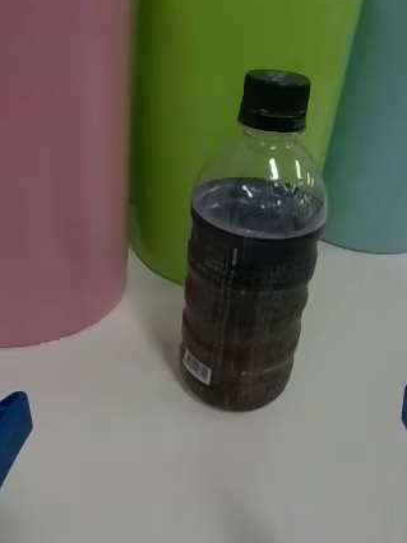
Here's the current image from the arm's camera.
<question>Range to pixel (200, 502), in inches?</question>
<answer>9.4</answer>
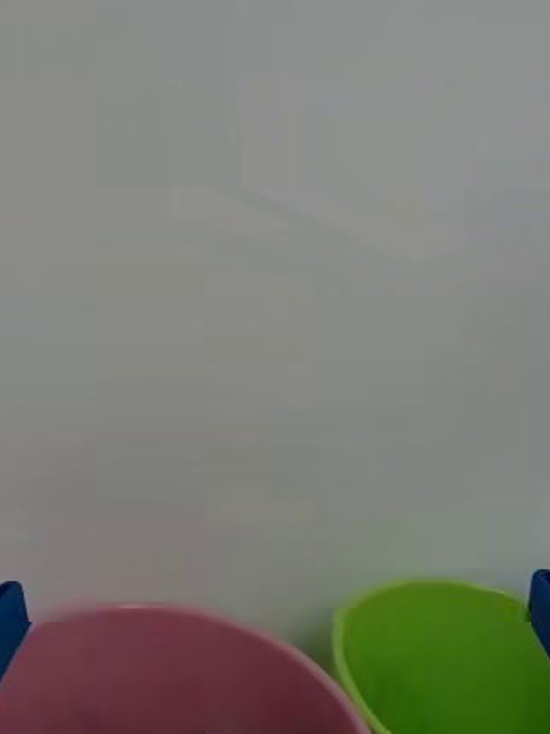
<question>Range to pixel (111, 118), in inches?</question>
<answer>10.8</answer>
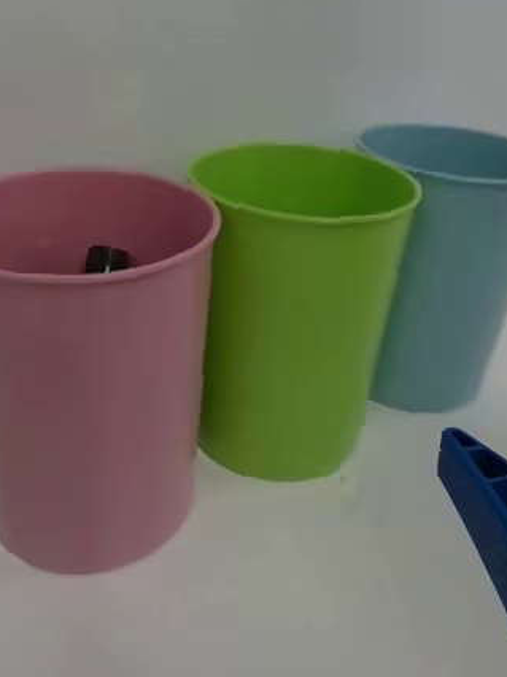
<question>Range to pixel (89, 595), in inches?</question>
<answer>15.9</answer>
